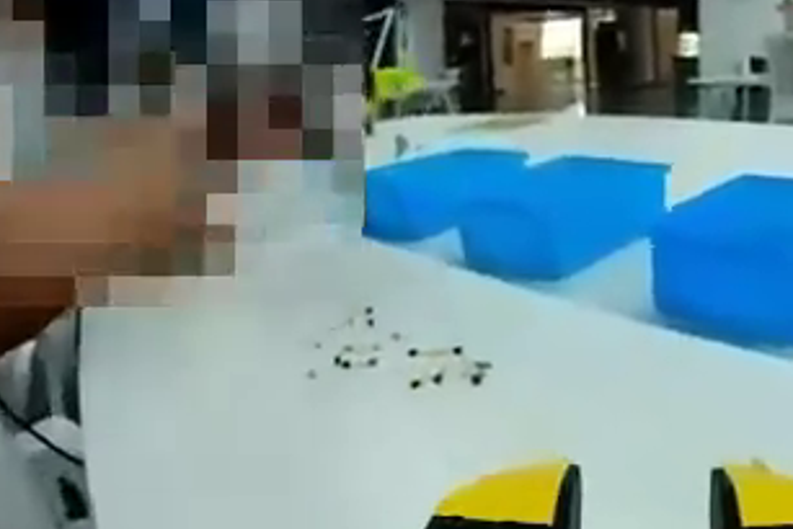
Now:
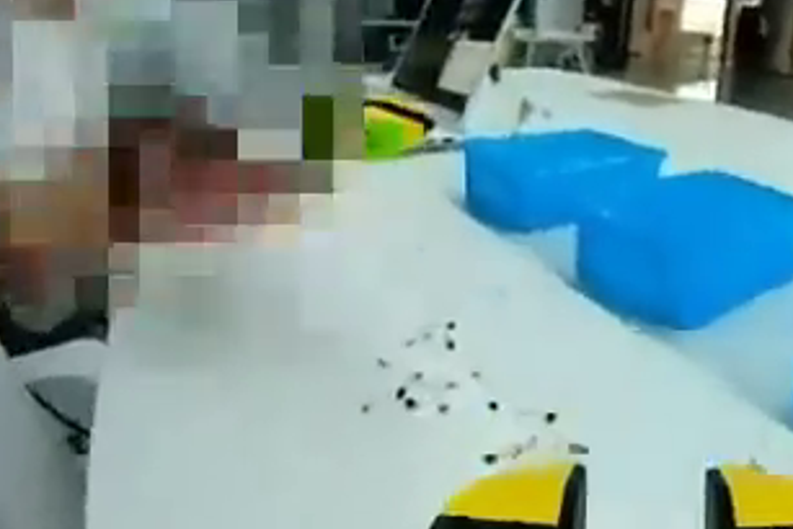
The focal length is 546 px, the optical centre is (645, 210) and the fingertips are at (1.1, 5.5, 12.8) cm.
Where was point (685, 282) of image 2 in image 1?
[558, 243]
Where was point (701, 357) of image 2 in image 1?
[579, 295]
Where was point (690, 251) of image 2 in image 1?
[558, 219]
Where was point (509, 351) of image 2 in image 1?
[419, 317]
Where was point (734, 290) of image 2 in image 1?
[602, 242]
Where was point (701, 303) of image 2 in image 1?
[573, 256]
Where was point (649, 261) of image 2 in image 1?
[525, 234]
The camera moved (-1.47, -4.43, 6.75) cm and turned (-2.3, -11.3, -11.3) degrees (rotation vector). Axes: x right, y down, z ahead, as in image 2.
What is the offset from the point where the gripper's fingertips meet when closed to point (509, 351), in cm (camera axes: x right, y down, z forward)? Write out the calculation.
Match in image 1: (419, 317)
Lens distortion: significant, but it mostly cancels in the depth
With the camera's turn undone = (419, 317) rotated by (2.3, 11.3, 11.3) degrees = (524, 256)
Parallax in y = 256 - 351 = -95 px
Pixels from centre = 256 - 210 = 46 px
Depth = (focal length * move down - pixels from centre * move ahead) / parallax = (546 * (-4.43) - 46 * 6.75) / (-95) = (-2418.78 - 310.5) / (-95) = -2729.28 / (-95) = 28.7 cm
Right of the camera ~ -7.5 cm
Down from the camera ~ 7.7 cm
Offset = (right, down, depth) - fingertips = (-7.5, 7.7, 28.7) - (1.1, 5.5, 12.8) = (-8.6, 2.2, 15.9) cm
Between the fingers? no
